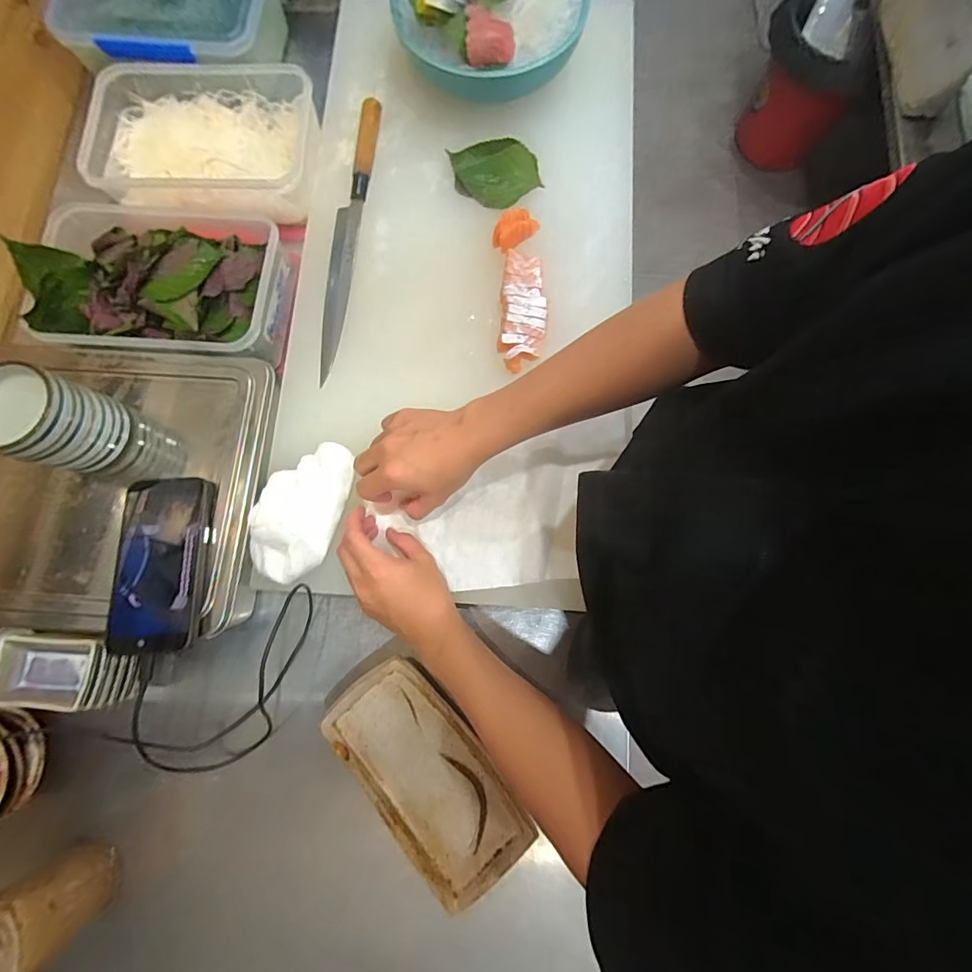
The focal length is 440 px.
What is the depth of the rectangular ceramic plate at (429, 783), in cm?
43.1
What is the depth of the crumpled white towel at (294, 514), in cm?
44.5
